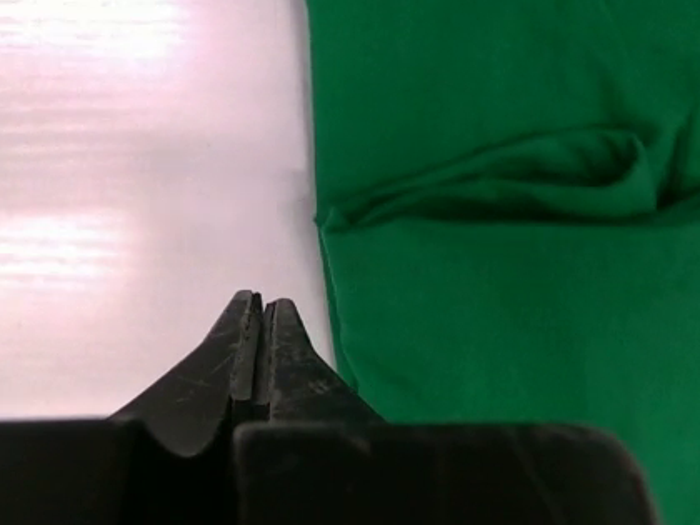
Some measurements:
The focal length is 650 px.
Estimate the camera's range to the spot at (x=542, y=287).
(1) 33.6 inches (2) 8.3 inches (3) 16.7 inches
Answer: (2)
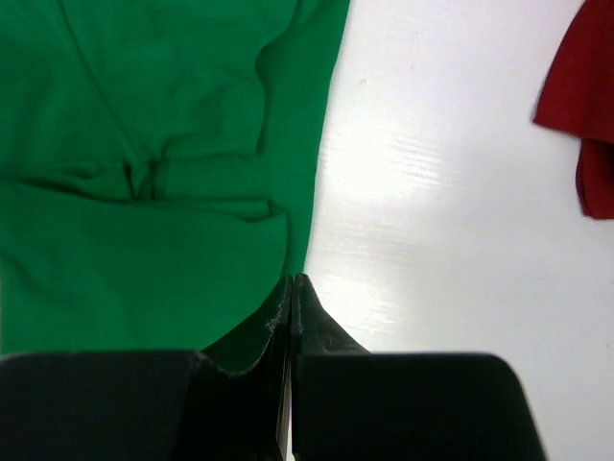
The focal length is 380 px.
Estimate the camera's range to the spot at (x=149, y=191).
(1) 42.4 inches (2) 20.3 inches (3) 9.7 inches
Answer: (3)
